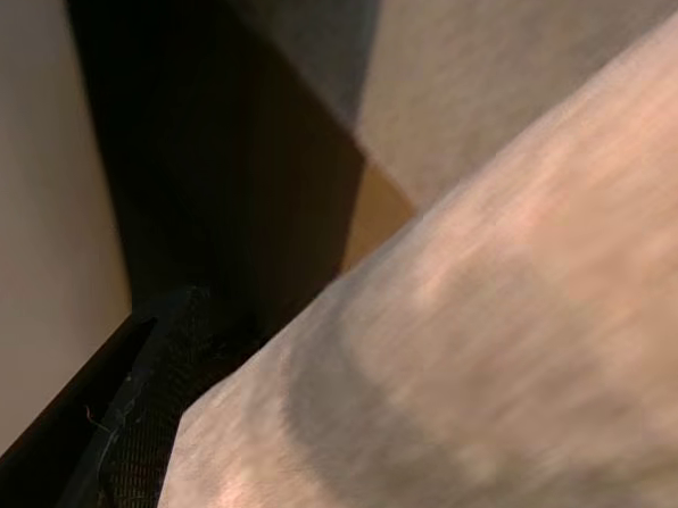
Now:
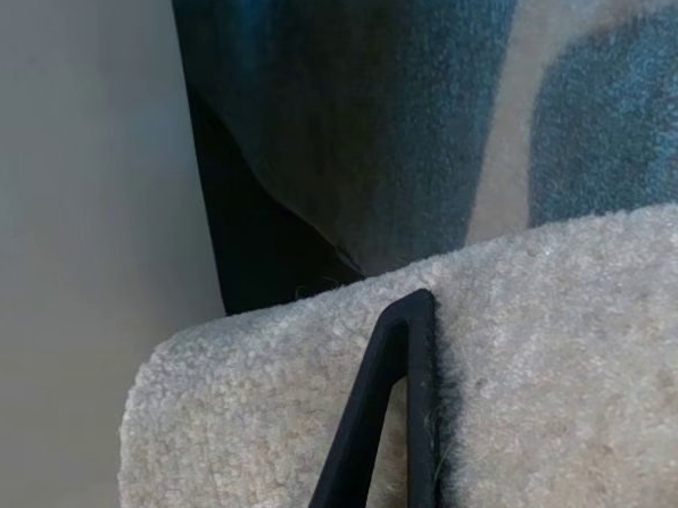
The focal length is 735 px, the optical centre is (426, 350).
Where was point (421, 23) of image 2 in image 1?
out of view
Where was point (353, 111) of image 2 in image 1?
out of view
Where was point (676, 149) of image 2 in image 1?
out of view
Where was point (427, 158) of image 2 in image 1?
out of view
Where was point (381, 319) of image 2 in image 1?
on the gripper
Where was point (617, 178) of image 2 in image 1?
out of view
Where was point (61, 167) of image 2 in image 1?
out of view
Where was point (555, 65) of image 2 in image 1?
out of view
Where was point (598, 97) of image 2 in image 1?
out of view
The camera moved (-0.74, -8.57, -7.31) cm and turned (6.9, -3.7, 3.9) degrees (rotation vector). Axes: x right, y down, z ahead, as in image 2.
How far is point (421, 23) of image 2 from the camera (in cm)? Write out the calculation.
In image 1: out of view, so can't triangulate
Depth by eye: about 31.0 cm
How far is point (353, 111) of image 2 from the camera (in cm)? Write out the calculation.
In image 1: out of view, so can't triangulate
Depth by eye: about 38.5 cm
